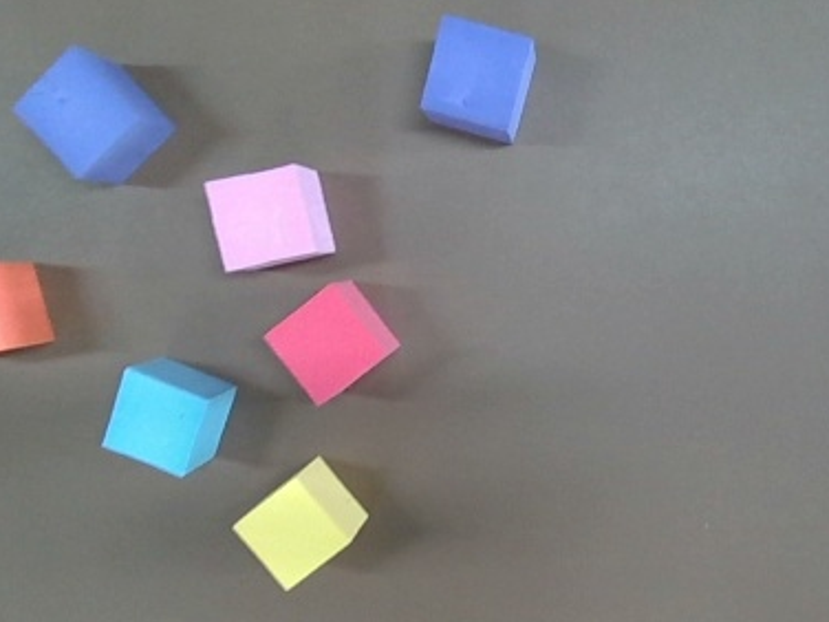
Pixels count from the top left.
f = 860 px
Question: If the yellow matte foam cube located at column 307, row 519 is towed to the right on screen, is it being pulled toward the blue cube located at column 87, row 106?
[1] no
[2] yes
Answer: 1

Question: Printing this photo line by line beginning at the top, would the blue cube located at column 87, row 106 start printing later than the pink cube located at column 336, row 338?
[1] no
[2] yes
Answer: 1

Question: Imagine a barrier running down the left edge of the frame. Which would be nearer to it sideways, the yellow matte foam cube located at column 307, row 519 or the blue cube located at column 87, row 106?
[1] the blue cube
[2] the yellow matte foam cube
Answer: 1

